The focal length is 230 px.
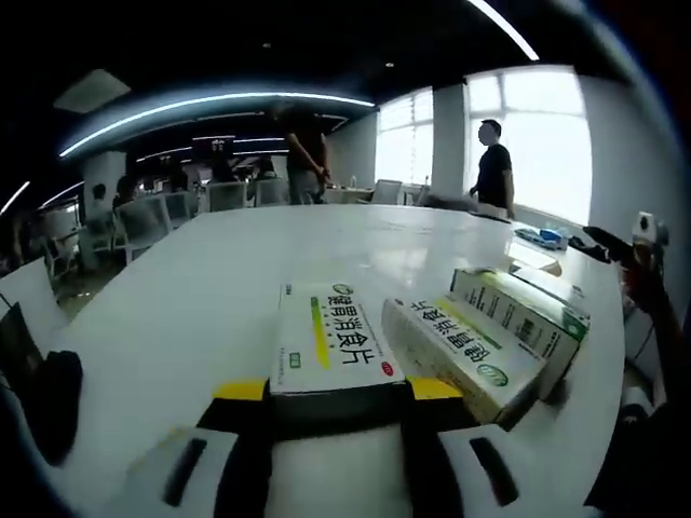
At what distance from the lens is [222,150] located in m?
2.791

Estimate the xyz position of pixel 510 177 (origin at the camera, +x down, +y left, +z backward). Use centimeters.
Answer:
(-75.2, -132.0, -131.1)

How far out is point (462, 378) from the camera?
0.320 feet

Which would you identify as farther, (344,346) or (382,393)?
(344,346)

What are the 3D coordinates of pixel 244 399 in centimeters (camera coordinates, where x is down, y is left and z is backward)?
(5.3, 4.1, -7.8)

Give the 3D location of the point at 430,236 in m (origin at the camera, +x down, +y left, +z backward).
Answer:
(-0.087, -0.212, -0.517)

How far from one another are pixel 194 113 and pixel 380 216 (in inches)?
184.96

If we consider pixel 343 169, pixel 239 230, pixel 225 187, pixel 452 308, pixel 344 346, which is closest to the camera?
pixel 344 346

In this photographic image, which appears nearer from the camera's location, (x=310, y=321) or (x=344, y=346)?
(x=344, y=346)

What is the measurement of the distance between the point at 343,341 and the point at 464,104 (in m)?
3.287

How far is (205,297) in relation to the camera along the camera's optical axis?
0.718 feet

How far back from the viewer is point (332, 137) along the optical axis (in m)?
5.597

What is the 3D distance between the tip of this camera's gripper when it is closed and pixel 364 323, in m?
0.027

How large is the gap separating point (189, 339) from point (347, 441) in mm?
147

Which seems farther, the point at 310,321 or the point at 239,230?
the point at 239,230

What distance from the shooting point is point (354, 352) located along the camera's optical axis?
0.108 m

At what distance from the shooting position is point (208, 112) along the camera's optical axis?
10.142ft

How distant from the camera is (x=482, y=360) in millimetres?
103

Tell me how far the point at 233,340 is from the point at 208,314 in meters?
0.053

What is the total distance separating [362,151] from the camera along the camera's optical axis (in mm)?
4451

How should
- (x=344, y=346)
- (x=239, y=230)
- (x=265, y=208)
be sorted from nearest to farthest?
(x=344, y=346)
(x=239, y=230)
(x=265, y=208)

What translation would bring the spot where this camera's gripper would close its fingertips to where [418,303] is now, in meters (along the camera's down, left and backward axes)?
(-0.028, -0.059, -0.037)

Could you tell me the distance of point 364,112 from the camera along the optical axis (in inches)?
160.41

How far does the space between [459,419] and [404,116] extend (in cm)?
423.4

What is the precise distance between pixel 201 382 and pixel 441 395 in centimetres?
14.0

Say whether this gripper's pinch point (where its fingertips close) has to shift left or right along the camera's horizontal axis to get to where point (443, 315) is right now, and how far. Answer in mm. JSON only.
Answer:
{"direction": "right", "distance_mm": 73}

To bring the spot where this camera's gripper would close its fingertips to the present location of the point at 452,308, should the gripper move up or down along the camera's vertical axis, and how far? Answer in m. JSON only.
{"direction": "up", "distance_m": 0.024}
